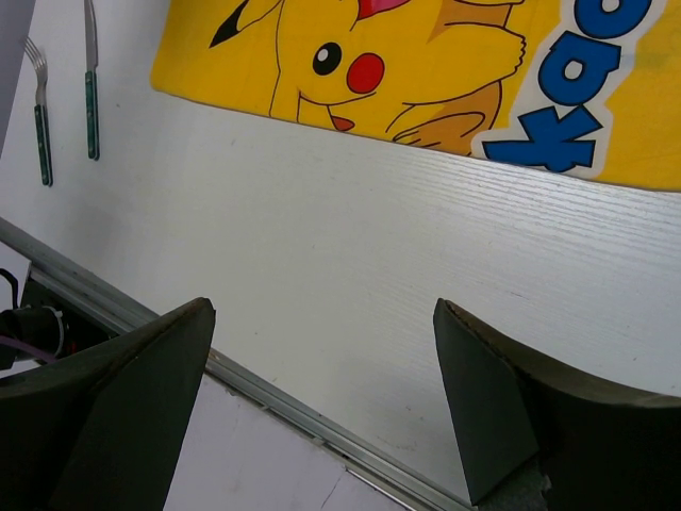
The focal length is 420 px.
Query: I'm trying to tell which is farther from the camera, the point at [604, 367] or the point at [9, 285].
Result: The point at [9, 285].
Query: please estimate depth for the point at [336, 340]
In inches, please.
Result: About 14.2 in.
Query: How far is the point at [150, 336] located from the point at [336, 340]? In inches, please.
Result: About 10.5 in.
